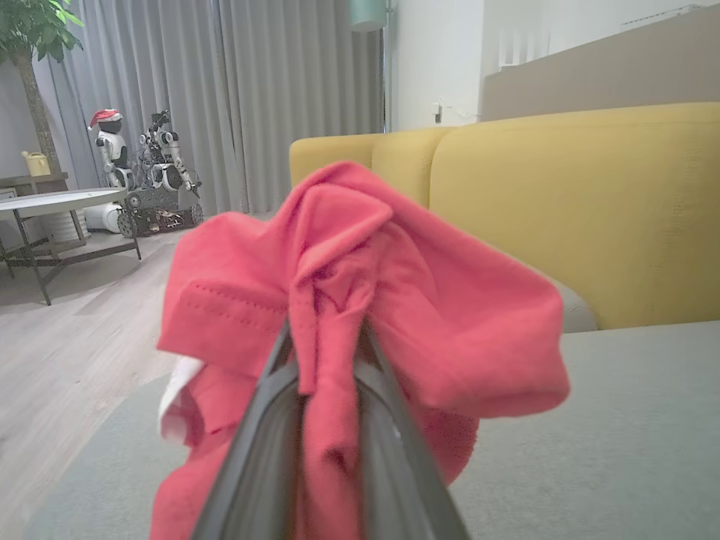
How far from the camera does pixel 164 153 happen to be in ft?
10.154

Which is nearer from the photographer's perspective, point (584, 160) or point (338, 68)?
point (584, 160)

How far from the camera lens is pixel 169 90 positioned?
130.40 inches

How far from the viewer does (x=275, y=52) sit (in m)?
3.389

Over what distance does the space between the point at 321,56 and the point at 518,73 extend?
249.8 centimetres

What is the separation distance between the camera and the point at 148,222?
2.938 meters

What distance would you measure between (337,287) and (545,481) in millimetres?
299

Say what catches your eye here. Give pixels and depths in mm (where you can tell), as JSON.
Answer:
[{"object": "garment", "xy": [444, 314]}, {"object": "round table", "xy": [38, 202], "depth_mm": 1601}]

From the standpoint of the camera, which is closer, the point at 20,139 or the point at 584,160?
the point at 584,160

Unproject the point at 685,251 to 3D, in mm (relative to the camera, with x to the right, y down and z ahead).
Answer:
(537, -30, 639)

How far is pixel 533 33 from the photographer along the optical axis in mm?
1657

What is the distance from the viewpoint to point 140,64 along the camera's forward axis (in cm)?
321.1

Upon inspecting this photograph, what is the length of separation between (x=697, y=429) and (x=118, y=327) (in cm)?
165.4

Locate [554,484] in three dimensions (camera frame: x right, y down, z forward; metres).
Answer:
(0.152, 0.168, 0.288)

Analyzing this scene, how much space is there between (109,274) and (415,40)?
2.561 meters

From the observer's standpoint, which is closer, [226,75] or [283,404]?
[283,404]

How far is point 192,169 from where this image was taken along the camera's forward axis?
3.537m

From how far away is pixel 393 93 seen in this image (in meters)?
3.267
